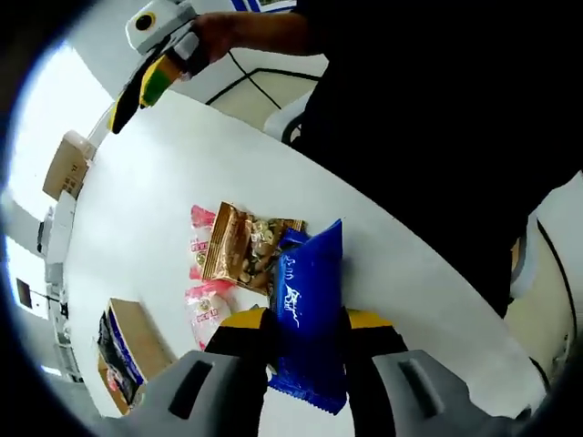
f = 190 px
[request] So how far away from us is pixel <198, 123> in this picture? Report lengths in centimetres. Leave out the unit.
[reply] 25.6
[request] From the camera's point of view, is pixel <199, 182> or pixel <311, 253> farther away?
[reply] pixel <199, 182>
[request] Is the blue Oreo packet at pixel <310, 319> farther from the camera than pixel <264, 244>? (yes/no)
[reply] No.
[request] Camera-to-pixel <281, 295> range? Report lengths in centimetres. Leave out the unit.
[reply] 9.7
